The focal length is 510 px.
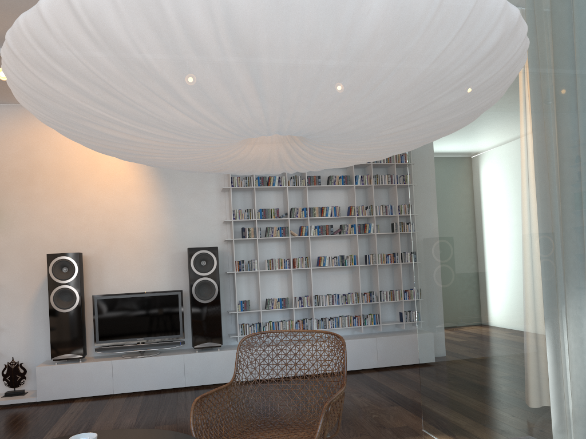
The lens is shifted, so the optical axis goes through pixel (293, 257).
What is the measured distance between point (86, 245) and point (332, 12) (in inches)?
179

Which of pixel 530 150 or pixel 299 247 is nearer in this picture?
pixel 530 150

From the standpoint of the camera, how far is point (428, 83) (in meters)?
1.17

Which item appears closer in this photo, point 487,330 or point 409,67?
point 409,67

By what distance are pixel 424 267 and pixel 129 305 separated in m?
2.95

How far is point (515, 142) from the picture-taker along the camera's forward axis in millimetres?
2227

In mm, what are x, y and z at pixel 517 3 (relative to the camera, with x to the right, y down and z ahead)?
(962, -1093, 2172)

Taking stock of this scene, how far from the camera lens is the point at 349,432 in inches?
129

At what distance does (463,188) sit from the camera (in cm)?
265

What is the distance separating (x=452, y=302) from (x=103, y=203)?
3592 mm

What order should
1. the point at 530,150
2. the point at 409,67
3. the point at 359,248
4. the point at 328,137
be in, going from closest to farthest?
the point at 409,67, the point at 328,137, the point at 530,150, the point at 359,248

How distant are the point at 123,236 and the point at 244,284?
129 centimetres

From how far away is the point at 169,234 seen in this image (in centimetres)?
511

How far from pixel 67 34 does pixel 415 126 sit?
883 mm

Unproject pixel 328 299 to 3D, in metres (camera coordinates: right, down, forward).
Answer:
(0.37, 0.44, 5.22)

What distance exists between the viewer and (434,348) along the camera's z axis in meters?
3.05

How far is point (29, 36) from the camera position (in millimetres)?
1049

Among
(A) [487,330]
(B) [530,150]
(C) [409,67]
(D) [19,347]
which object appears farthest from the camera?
(D) [19,347]

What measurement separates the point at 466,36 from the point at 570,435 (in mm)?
1653

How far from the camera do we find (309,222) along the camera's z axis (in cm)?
542

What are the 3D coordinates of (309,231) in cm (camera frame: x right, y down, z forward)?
(17, -27, 518)

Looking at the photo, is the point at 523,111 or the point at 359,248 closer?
the point at 523,111

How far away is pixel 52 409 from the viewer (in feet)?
14.0
